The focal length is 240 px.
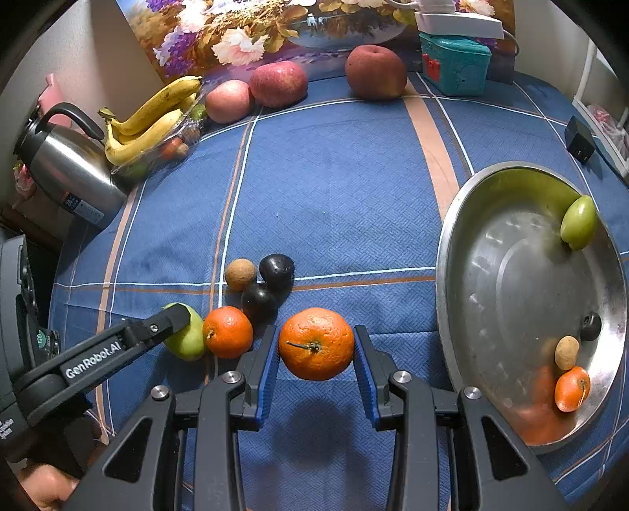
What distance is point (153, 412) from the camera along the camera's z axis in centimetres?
5.4

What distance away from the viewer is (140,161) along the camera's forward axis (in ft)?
0.899

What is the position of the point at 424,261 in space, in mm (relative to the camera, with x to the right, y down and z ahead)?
(82, -6, 166)

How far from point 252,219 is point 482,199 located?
0.658 ft

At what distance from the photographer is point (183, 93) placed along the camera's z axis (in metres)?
0.230

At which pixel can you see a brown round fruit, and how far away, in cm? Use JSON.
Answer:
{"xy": [240, 273], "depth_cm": 18.2}

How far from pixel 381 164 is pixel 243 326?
0.597 feet

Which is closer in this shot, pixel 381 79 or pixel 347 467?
pixel 347 467

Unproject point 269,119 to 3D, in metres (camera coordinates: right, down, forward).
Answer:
(-0.057, -0.196, 0.266)

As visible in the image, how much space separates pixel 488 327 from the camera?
13.9cm

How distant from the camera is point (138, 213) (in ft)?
0.935

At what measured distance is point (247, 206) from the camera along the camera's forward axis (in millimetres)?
225

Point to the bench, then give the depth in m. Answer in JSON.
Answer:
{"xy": [334, 176], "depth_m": 0.210}

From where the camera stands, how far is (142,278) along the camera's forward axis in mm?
237

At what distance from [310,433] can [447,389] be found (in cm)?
10.3

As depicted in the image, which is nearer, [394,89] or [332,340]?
[332,340]

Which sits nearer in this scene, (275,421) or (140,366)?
(275,421)

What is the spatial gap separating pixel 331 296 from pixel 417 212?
97 millimetres

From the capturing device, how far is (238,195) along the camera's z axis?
9.18 inches

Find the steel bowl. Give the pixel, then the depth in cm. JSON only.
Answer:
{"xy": [491, 275], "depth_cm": 14.9}
